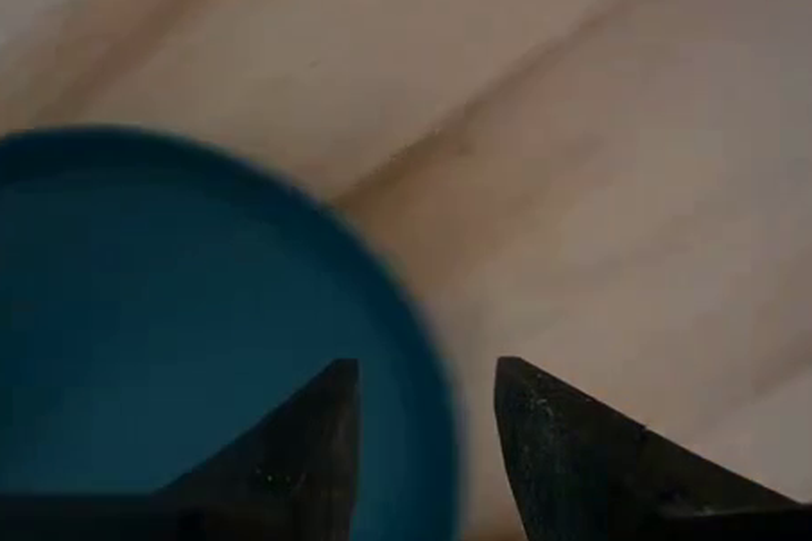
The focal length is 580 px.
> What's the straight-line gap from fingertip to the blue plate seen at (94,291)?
roughly 12.0 cm
